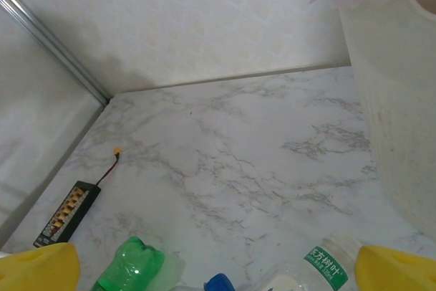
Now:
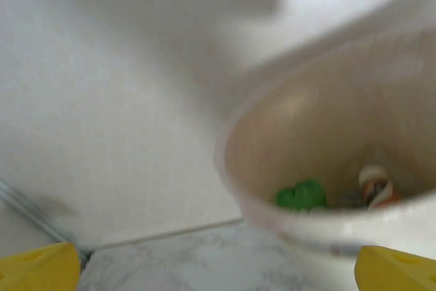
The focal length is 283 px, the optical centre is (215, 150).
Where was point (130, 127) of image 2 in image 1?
out of view
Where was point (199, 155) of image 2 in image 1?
out of view
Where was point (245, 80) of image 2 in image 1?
out of view
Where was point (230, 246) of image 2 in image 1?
[275, 96]
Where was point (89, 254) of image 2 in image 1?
[108, 98]
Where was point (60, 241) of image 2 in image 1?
[78, 76]
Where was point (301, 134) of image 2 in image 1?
out of view
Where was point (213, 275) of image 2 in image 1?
[250, 124]
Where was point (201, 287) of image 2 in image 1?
[234, 134]
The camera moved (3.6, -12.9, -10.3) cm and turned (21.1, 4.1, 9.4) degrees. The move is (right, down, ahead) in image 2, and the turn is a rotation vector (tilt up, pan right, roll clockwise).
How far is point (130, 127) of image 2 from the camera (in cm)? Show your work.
Match in image 1: out of view, so can't triangulate
Estimated depth ~ 54.0 cm
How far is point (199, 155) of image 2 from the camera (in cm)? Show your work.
Match in image 1: out of view, so can't triangulate
Estimated depth ~ 55.4 cm
